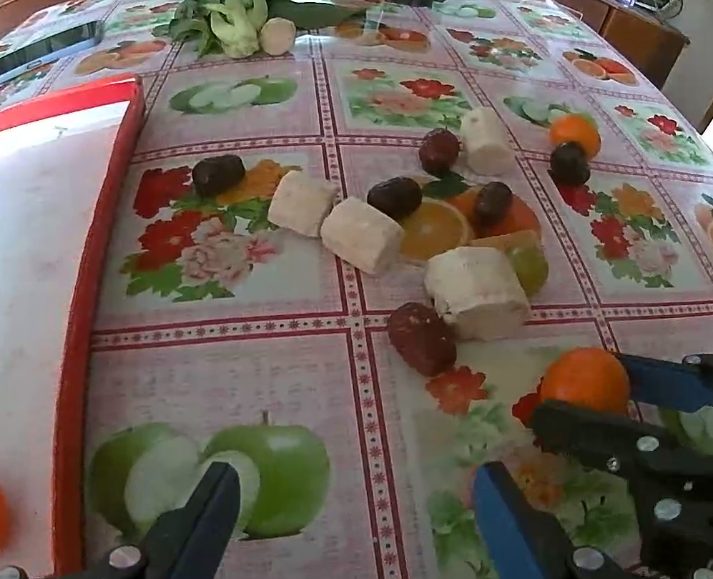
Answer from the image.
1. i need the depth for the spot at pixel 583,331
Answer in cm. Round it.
Approximately 19cm.
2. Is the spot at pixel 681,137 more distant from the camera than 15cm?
Yes.
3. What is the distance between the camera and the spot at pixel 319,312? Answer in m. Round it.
The spot at pixel 319,312 sits about 0.18m away.
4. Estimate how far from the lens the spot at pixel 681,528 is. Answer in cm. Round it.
About 7cm.
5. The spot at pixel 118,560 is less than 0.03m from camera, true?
No.
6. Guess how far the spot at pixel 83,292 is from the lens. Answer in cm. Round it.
14cm, roughly.
